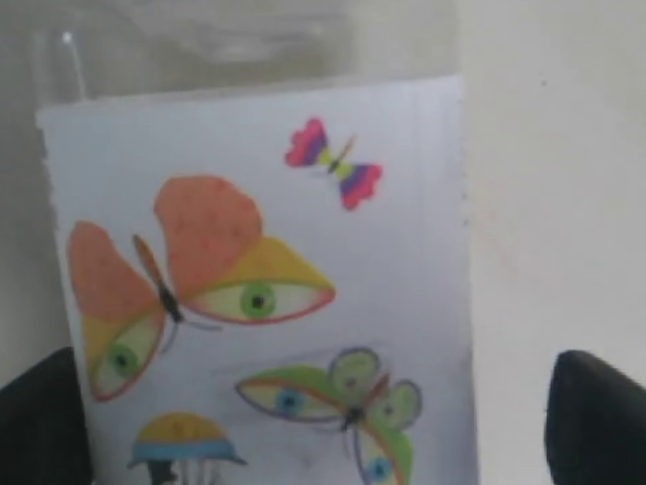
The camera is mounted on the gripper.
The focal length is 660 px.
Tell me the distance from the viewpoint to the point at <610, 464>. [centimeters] 10.0 centimeters
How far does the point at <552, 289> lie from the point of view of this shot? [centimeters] 15.9 centimeters
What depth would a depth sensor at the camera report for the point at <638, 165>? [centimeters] 15.4 centimeters
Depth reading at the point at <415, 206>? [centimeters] 8.6 centimeters
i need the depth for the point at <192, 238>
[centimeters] 8.3 centimeters
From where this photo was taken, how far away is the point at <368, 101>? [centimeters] 8.2 centimeters
